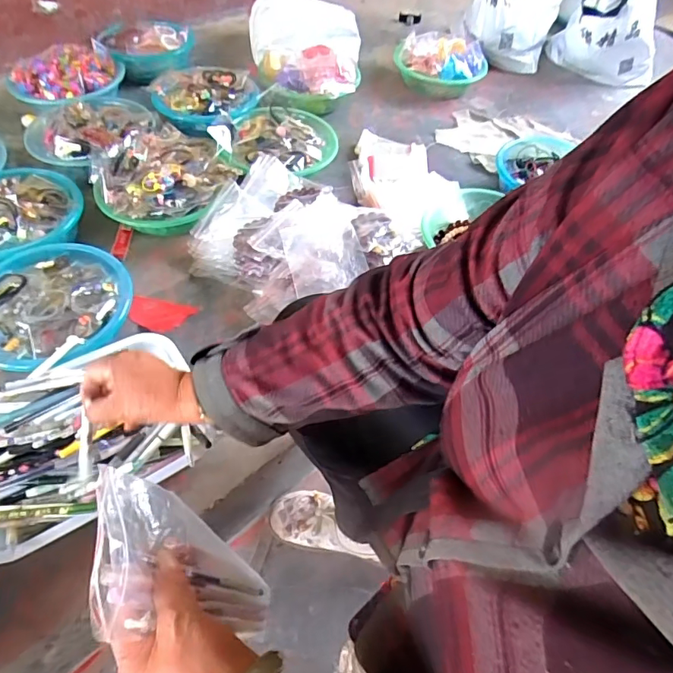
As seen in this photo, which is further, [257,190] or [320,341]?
[257,190]

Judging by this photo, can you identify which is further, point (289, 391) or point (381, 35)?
point (381, 35)

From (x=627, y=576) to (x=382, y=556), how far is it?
0.26m

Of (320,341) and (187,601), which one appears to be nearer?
(187,601)

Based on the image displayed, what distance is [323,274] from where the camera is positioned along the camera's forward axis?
0.74 meters

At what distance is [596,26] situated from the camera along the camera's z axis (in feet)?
4.09

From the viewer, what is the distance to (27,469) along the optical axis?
0.54 metres

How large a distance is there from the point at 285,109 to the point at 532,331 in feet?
3.14

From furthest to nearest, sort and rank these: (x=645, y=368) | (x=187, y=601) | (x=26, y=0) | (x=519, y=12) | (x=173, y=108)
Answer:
(x=519, y=12) > (x=26, y=0) > (x=173, y=108) > (x=187, y=601) > (x=645, y=368)

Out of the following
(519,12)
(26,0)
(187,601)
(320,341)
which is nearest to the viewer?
(187,601)

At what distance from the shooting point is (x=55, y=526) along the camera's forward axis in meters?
0.54

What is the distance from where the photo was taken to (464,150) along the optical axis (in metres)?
1.14

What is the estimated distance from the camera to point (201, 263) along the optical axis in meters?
0.85

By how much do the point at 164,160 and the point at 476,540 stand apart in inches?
33.24

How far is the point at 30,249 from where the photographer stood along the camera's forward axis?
2.513 feet

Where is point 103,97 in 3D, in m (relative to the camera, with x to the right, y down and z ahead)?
(-0.503, -0.516, 1.054)

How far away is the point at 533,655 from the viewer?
182mm

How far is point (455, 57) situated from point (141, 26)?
2.623 ft

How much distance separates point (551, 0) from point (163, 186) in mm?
1300

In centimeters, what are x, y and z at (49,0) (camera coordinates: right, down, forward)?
(-68.5, -80.3, 116.4)

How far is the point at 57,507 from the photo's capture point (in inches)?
21.40

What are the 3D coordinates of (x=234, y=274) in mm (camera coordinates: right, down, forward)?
(-173, -105, 828)

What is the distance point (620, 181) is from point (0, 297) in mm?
784
